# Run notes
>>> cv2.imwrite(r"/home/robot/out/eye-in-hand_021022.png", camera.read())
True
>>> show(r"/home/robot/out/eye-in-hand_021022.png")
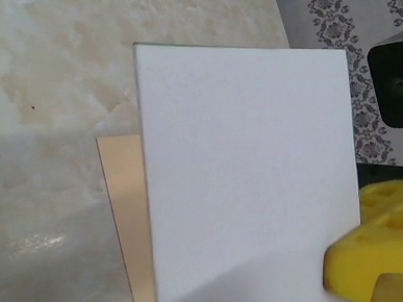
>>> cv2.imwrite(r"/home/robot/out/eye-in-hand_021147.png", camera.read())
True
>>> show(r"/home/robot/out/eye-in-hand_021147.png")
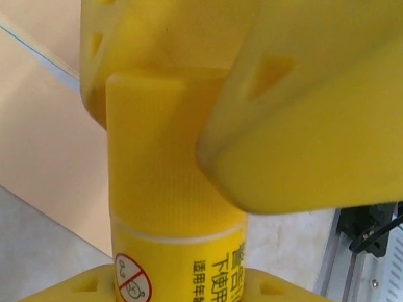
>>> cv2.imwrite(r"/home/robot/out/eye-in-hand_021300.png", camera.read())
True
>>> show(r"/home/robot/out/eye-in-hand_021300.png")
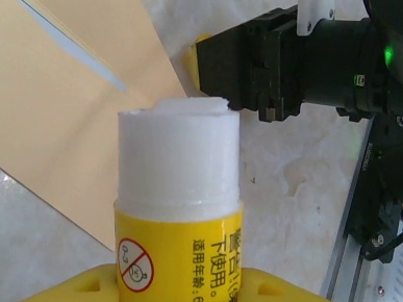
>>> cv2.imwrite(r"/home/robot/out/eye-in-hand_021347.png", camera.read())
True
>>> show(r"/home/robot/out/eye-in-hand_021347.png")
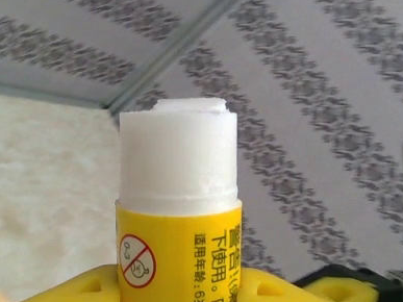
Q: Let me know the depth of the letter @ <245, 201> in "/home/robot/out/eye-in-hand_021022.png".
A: It's 0.119 m away.
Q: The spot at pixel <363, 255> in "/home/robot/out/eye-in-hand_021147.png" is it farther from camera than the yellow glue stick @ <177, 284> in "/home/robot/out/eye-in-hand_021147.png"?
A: yes
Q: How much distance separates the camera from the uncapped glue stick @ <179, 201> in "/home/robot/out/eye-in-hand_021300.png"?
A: Estimated at 0.070 m.
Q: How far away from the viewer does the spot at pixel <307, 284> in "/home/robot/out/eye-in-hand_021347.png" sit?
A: The spot at pixel <307, 284> in "/home/robot/out/eye-in-hand_021347.png" sits about 0.170 m away.
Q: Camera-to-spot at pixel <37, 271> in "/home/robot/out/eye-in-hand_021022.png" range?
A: I'd estimate 0.281 m.
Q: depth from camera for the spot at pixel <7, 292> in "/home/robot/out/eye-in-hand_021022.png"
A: Its depth is about 0.260 m.
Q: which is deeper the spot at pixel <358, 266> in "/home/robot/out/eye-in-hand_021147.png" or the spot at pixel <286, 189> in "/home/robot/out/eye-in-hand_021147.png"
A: The spot at pixel <358, 266> in "/home/robot/out/eye-in-hand_021147.png", I'd say.
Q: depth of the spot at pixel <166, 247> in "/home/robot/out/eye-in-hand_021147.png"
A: Depth: 0.066 m.
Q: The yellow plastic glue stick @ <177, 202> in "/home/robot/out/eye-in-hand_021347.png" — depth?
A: 0.072 m or so.
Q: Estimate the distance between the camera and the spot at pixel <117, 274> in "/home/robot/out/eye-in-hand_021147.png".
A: Maybe 0.074 m.
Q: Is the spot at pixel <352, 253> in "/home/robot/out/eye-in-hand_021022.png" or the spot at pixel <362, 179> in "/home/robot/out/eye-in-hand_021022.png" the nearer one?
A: The spot at pixel <352, 253> in "/home/robot/out/eye-in-hand_021022.png", I think.
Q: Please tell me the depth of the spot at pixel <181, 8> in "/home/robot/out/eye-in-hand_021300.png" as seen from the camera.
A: Depth: 0.363 m.
